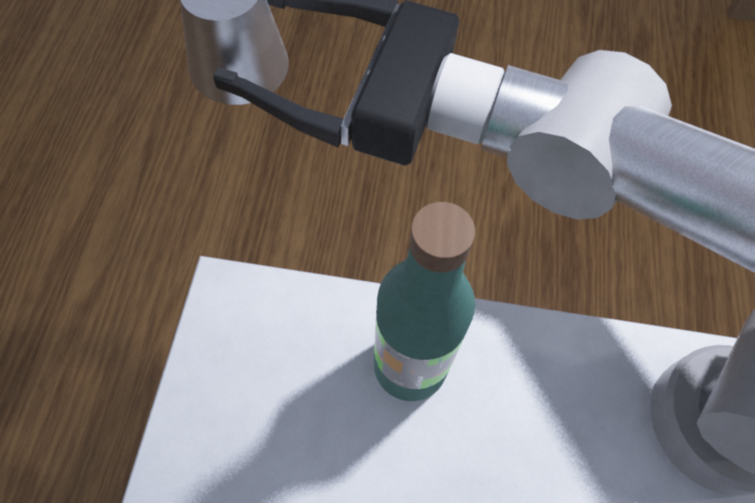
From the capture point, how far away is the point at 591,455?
47.5 cm

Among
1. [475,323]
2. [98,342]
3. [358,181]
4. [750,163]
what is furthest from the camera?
[358,181]

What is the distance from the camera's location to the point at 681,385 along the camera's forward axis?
46.4 cm

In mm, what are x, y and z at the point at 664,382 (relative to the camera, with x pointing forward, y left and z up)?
(476, -220, -100)

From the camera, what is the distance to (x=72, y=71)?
1.76 m

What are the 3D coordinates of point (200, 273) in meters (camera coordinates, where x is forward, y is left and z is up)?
(0.535, 0.151, -0.019)

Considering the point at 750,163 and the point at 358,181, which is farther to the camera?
the point at 358,181

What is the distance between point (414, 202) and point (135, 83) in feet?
2.83

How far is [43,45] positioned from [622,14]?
1.72 m

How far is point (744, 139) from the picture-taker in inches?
67.12

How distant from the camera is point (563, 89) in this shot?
42.6cm

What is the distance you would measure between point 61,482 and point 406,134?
1.23 metres

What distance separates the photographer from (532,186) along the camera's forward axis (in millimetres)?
458

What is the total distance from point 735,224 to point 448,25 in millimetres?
238

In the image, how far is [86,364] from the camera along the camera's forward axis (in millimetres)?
1395

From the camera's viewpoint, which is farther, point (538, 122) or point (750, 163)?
point (538, 122)

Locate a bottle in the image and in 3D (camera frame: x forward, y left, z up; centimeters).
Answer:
(425, 305), at (34.0, -2.6, -2.9)

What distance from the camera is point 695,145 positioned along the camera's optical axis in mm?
368
